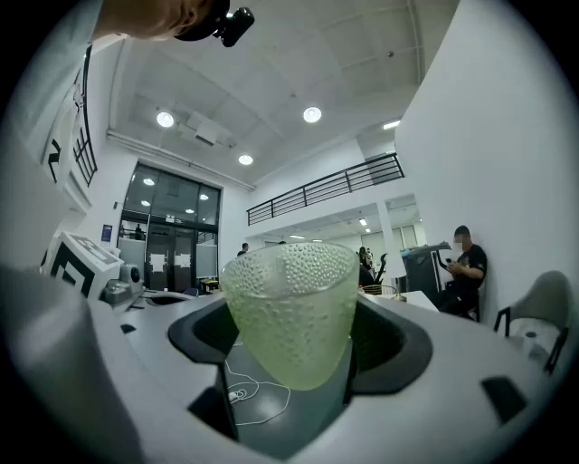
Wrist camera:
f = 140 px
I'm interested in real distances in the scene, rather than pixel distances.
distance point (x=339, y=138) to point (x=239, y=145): 3.85 metres
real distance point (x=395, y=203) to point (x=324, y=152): 2.95 metres
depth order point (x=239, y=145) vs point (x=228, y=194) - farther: point (x=228, y=194)
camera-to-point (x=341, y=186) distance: 3.91 metres
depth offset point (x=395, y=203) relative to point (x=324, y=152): -1.11 metres
